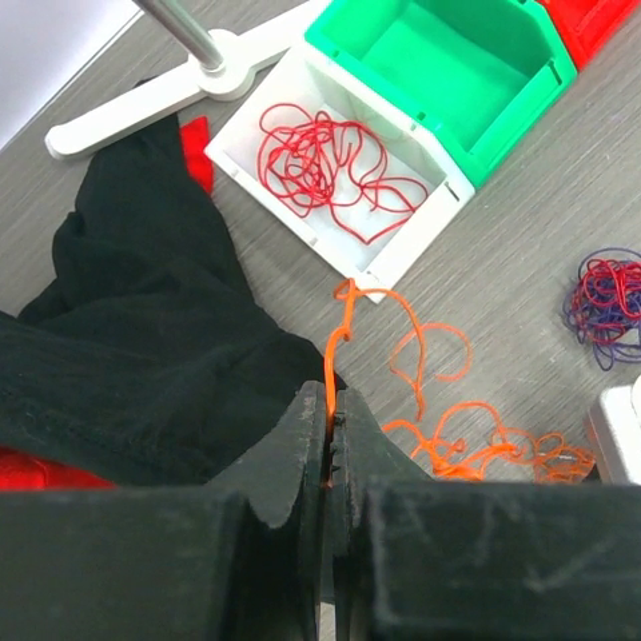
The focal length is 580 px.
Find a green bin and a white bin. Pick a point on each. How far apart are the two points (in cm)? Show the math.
Green bin: at (464, 60), depth ≈ 50.6 cm
White bin: at (310, 83), depth ≈ 47.8 cm
Offset across the image ≈ 13.8 cm
Depth offset = 50.6 − 47.8 = 2.8 cm
Straight-line distance = √(offset across the image² + depth offset²) = √(13.8² + 2.8²) = 14.1 cm
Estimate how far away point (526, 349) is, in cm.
46.2
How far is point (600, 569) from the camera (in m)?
0.032
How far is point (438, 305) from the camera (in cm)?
48.3
